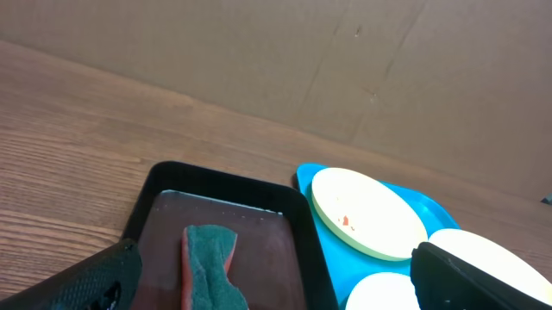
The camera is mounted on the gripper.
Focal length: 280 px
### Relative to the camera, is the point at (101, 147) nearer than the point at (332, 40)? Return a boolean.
true

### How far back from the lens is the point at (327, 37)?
Somewhere near 545 mm.

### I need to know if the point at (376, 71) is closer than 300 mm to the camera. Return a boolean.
false

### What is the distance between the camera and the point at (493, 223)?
Roughly 585 mm.

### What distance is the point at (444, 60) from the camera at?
I'd estimate 589 mm.

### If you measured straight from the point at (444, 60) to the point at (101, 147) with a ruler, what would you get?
Best guess: 654 mm.

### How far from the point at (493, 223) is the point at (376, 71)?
It comes to 405 mm.

